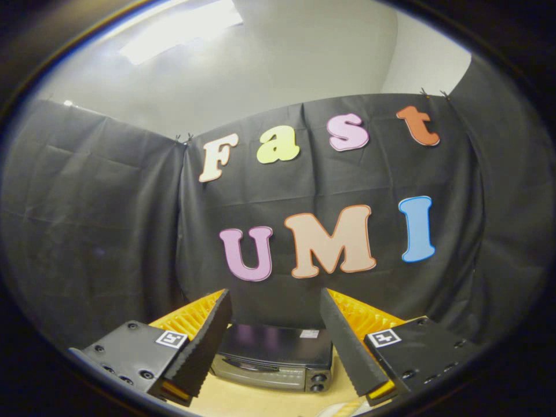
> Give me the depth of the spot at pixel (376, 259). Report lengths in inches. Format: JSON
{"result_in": 25.6}
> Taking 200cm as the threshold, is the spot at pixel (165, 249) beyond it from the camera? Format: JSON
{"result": false}
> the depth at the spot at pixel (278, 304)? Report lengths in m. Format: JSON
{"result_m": 0.753}
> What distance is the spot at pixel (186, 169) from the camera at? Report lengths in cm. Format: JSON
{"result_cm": 111.7}
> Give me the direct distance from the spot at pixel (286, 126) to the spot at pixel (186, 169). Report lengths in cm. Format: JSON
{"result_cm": 69.9}
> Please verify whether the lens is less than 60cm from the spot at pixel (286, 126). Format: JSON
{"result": false}
